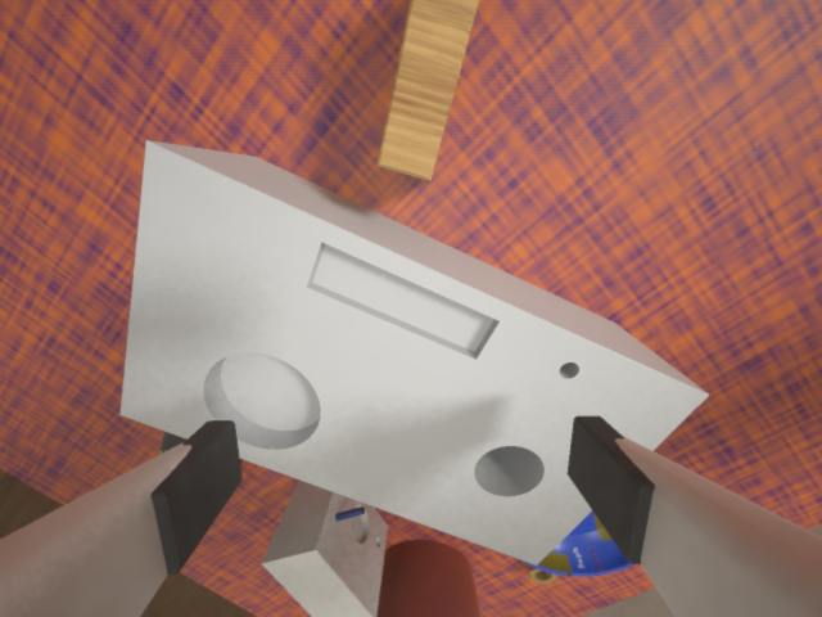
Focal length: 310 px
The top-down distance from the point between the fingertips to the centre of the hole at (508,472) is 2.2 inches.
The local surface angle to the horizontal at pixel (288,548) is 90°.
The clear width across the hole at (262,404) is 1.9 inches.
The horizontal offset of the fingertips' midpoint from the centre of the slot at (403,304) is 1.3 inches.
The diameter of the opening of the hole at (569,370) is 0.3 inches.
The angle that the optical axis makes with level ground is 68°.
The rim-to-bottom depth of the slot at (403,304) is 0.2 inches.
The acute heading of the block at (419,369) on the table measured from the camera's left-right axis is 24°.
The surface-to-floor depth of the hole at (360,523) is 0.2 inches.
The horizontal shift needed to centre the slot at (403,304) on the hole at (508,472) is 3.4 inches.
